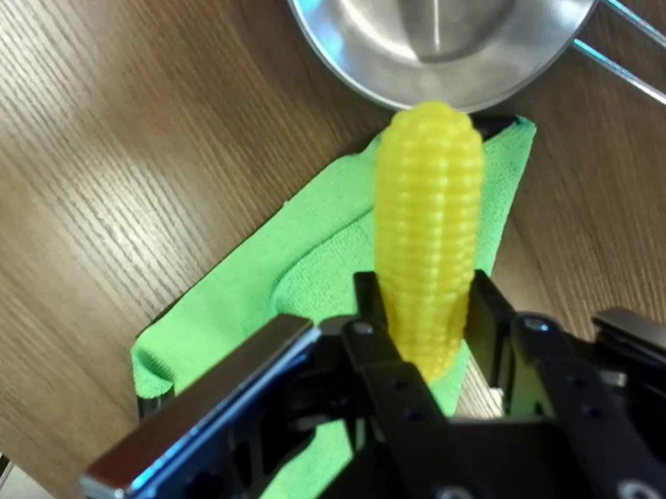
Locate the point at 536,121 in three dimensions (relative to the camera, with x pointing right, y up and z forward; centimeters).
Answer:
(10.2, 6.4, 25.3)

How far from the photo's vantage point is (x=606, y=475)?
72 mm

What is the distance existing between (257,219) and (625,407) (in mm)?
173

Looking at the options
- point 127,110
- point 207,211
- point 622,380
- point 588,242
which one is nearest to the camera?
point 622,380

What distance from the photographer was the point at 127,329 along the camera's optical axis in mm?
257

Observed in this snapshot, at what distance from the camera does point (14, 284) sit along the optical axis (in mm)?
239

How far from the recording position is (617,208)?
0.282 metres

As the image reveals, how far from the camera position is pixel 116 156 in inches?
8.83

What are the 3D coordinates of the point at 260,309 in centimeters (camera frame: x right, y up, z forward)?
(-3.7, -3.1, 26.2)

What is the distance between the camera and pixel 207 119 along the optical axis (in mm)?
225

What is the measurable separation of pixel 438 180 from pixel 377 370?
63 millimetres

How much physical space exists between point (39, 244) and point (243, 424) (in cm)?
18.4

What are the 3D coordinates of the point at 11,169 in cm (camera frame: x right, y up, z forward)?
(-13.7, 3.4, 21.9)

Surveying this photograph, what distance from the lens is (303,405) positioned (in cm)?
11.8

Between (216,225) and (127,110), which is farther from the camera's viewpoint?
(216,225)

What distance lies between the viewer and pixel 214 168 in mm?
233

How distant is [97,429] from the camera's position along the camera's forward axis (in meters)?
0.276

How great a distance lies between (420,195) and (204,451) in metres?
0.089

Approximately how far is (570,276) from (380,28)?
17.8 cm

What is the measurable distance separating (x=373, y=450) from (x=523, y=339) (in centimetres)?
5.3

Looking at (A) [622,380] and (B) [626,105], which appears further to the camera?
(B) [626,105]

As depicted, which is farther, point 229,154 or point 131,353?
point 131,353

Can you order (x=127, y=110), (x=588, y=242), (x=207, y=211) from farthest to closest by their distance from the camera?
(x=588, y=242) > (x=207, y=211) > (x=127, y=110)
